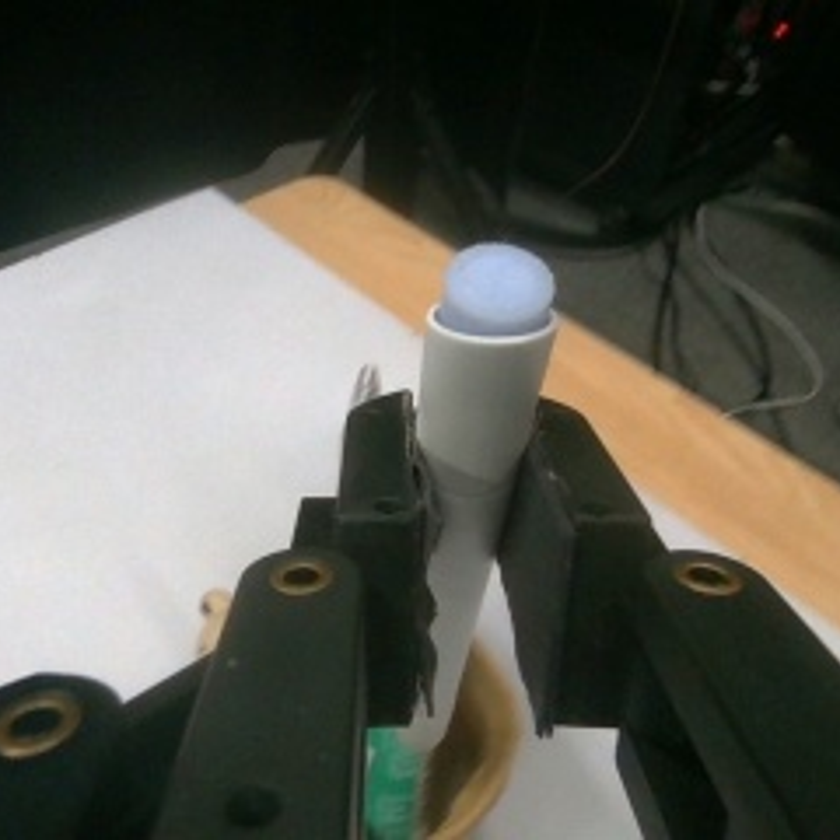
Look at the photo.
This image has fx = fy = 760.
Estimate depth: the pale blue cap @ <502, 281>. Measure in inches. about 3.2in
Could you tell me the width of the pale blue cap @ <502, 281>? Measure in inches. about 0.4in
